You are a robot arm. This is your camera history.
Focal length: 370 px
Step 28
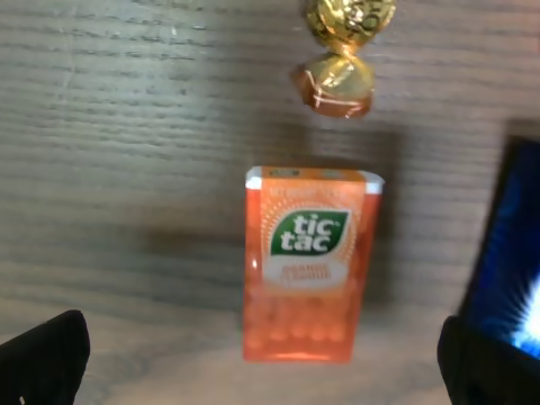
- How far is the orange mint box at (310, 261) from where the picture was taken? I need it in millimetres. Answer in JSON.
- {"value_mm": 104}
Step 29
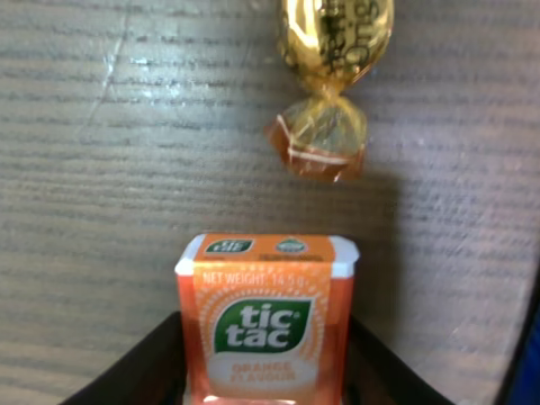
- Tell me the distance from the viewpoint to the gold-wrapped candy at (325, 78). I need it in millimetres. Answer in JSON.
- {"value_mm": 70}
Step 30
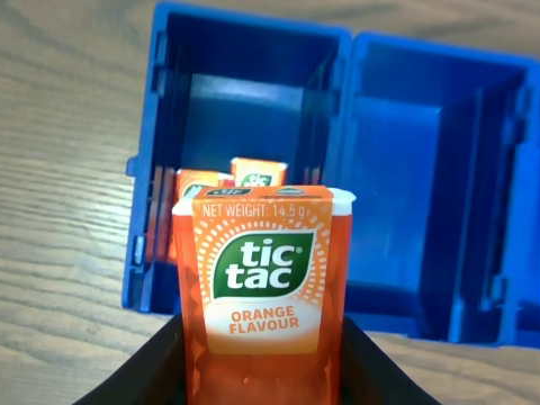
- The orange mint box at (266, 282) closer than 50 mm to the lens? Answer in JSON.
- {"value": false}
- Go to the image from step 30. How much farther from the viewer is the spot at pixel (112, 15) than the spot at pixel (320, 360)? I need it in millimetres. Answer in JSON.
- {"value_mm": 168}
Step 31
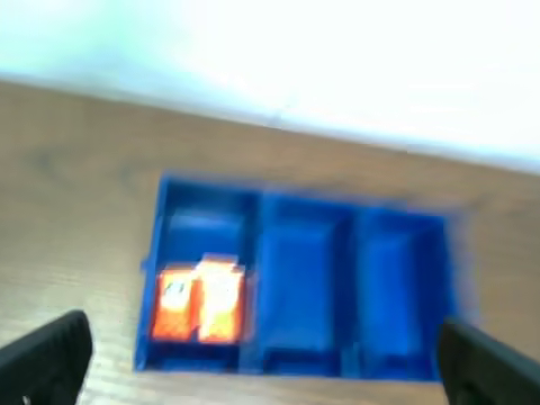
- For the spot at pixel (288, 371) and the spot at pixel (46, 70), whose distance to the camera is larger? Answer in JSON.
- {"value": "spot at pixel (46, 70)"}
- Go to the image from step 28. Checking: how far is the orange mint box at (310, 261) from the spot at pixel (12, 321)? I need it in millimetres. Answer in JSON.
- {"value_mm": 108}
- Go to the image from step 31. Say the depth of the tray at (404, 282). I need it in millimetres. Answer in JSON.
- {"value_mm": 431}
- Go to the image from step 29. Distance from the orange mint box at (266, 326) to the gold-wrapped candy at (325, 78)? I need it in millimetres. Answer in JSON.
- {"value_mm": 52}
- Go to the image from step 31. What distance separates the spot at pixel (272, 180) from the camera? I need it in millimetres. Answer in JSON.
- {"value_mm": 446}
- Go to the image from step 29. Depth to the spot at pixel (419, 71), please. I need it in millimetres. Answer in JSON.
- {"value_mm": 76}
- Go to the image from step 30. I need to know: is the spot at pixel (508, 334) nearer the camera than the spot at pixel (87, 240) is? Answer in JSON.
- {"value": true}
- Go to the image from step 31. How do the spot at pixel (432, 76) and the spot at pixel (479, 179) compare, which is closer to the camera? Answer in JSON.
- {"value": "spot at pixel (432, 76)"}
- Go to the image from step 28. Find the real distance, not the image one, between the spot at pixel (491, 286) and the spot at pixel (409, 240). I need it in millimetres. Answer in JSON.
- {"value_mm": 28}
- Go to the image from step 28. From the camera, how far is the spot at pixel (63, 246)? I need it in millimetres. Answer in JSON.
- {"value_mm": 117}
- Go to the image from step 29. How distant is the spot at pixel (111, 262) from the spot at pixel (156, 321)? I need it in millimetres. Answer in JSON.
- {"value_mm": 20}
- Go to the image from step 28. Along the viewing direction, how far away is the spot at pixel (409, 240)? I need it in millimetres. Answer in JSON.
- {"value_mm": 121}
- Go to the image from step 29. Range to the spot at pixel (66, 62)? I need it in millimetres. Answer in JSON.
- {"value_mm": 78}
